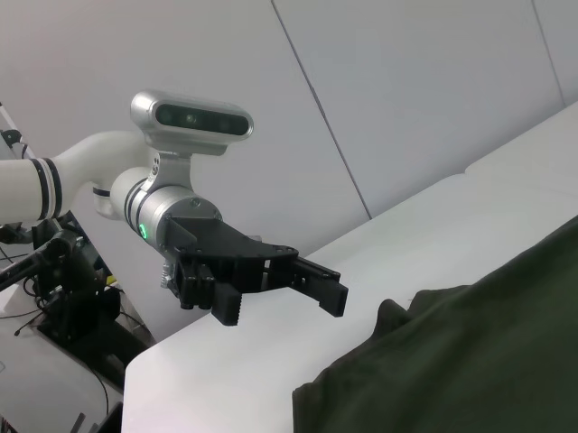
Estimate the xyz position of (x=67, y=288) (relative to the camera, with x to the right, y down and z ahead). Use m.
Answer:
(-0.618, 0.191, 1.501)

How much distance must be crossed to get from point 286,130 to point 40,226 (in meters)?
1.22

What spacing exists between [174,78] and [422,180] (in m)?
0.42

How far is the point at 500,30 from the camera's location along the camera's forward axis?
85.5cm

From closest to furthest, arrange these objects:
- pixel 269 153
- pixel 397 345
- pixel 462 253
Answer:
pixel 397 345 < pixel 462 253 < pixel 269 153

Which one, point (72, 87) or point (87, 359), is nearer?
point (72, 87)

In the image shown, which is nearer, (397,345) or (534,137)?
(397,345)

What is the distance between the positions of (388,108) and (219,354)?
441 mm

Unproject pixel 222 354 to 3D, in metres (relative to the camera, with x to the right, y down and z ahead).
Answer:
(-0.091, 0.173, 0.691)

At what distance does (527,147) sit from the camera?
835mm

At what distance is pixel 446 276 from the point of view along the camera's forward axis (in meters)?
0.61

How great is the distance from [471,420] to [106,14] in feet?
2.03

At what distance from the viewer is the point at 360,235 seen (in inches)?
32.61

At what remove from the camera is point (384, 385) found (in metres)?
0.49

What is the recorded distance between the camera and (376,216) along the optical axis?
88.7cm

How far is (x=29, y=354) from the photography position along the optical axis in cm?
153.1

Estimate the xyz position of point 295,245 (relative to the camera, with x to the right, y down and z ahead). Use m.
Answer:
(0.002, 0.044, 0.864)

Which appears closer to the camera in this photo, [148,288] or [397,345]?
[397,345]

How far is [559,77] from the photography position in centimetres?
90.5

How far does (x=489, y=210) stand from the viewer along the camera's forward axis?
0.71 m

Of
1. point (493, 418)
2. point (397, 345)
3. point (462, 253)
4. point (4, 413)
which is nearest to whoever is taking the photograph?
point (493, 418)

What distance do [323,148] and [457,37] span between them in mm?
264

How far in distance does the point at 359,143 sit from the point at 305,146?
0.09 m
